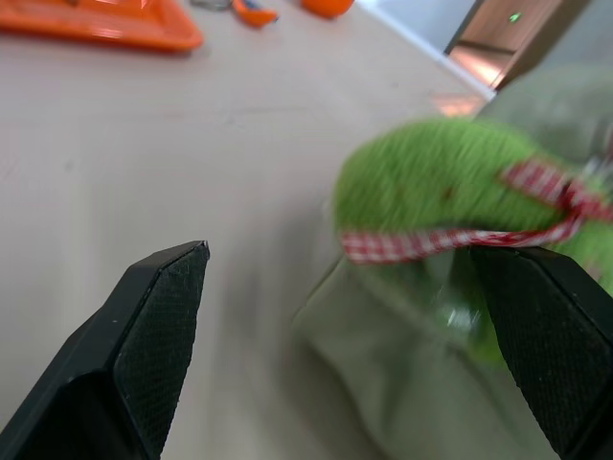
distance from camera to the spot at pixel <175, 322>?
(A) 8 centimeters
(B) 4 centimeters
A
What is the distance between the camera and the spot at pixel <386, 369>?
(A) 14 centimeters
(B) 26 centimeters
(C) 8 centimeters
(D) 47 centimeters
A
Estimate the distance between the camera and the spot at pixel <537, 271>.
(A) 15 centimeters
(B) 7 centimeters
B
In this photo, does the spot at pixel <476, 260> lie less than 20 centimeters from the point the shot was taken from?
(A) No
(B) Yes
B
